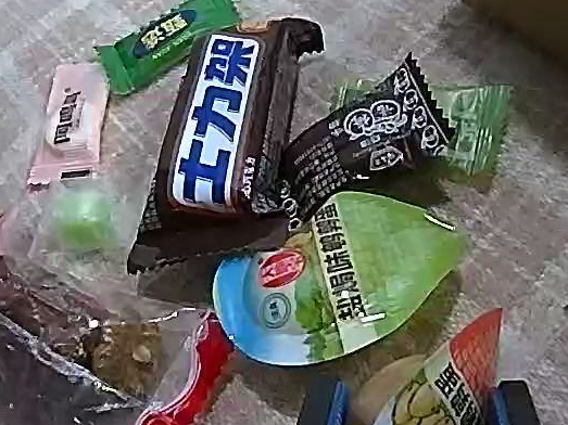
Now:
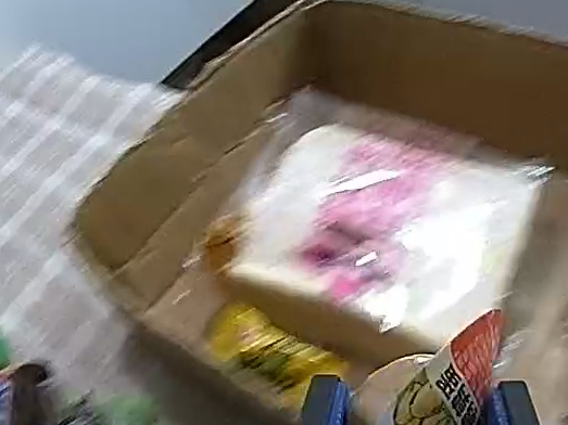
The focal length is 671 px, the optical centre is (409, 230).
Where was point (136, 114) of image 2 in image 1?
out of view
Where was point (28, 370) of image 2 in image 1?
[289, 29]
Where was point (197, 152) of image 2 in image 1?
out of view
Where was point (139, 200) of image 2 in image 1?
out of view
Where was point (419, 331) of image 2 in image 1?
out of view
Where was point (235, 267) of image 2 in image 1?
out of view
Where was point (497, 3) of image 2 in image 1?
out of view
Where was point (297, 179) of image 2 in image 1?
out of view
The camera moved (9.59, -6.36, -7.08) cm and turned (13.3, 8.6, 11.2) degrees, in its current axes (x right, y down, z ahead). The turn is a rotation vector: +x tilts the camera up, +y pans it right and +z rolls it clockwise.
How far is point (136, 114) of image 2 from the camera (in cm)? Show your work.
Same point in image 1: out of view, so can't triangulate
Depth ≈ 36.3 cm
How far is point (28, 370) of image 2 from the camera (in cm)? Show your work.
Same point in image 1: (289, 29)
Lens distortion: too large to triangulate
Depth ≈ 24.6 cm
